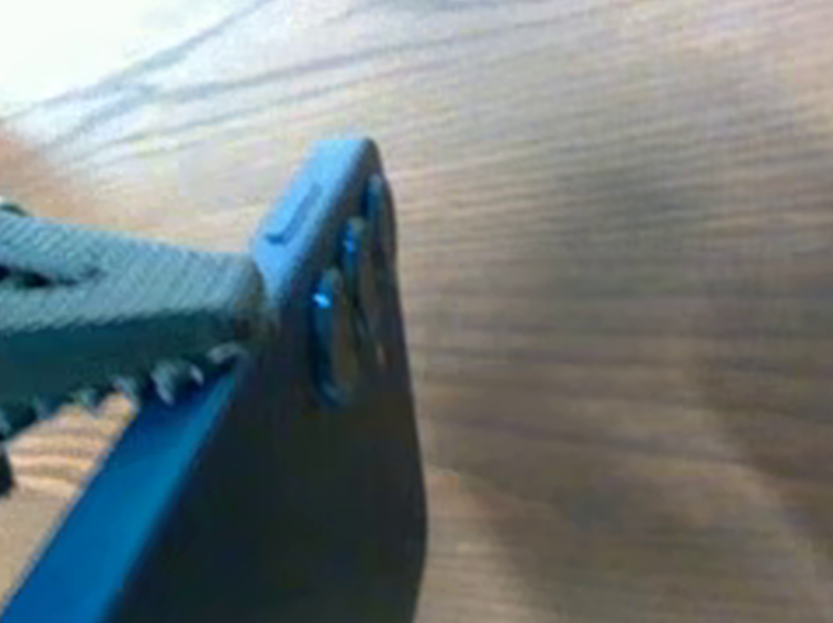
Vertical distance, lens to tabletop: 24.2cm.
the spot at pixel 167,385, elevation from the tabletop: 19.3cm.
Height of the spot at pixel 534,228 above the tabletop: 0.0cm.
